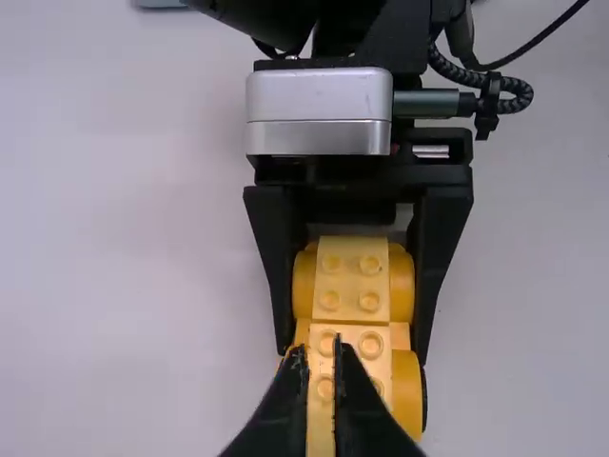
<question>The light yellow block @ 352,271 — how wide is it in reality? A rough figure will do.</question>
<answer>31 mm</answer>
